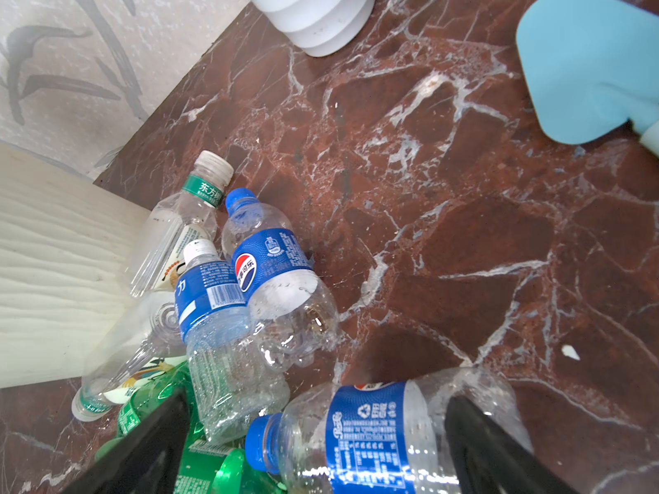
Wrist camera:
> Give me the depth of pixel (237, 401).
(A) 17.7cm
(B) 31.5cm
(A) 17.7cm
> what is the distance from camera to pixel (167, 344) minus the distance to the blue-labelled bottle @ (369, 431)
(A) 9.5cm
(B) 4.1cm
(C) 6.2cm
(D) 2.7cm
(A) 9.5cm
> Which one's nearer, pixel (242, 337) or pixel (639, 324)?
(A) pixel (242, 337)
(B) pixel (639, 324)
(B) pixel (639, 324)
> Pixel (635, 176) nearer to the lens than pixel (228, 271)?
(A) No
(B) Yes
(B) Yes
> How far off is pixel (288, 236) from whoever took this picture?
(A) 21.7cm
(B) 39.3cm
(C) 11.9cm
(A) 21.7cm
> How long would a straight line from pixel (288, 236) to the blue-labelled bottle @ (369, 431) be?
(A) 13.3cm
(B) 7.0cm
(A) 13.3cm
